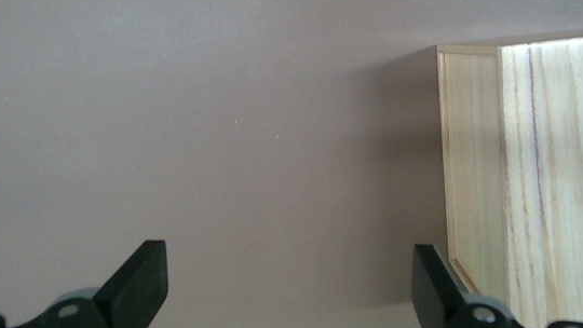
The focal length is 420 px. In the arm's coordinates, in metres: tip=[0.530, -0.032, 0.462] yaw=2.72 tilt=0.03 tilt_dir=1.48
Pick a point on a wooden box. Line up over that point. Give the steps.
Wooden box: pixel (552, 119)
Where the gripper would land: (306, 115)
Error right in the picture ~ 0.250 m
Error up in the picture ~ 0.019 m
Picture right, in the arm's axes = (cos(yaw), sin(yaw)) = (cos(2.72), sin(2.72)) = (-0.912, 0.409)
Picture up, in the arm's axes = (-sin(yaw), cos(yaw)) = (-0.409, -0.912)
Move = error right * picture right + error up * picture up = 0.250 * (-0.912, 0.409) + 0.019 * (-0.409, -0.912) = (-0.236, 0.085) m
New position = tip + move = (0.530, -0.032) + (-0.236, 0.085) = (0.294, 0.053) m
Length of the move = sqrt((-0.236)**2 + 0.085**2) = 0.251 m
Already lined up (within 0.02 m)? 0.251 >= 0.02, so no
